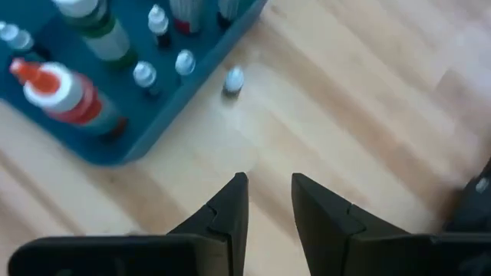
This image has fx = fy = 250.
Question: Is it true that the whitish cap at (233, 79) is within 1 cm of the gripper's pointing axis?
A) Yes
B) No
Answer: B) No

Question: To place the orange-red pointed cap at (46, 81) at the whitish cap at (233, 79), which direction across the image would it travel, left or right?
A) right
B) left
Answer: A) right

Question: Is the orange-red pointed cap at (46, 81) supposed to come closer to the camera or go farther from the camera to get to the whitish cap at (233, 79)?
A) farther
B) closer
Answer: A) farther

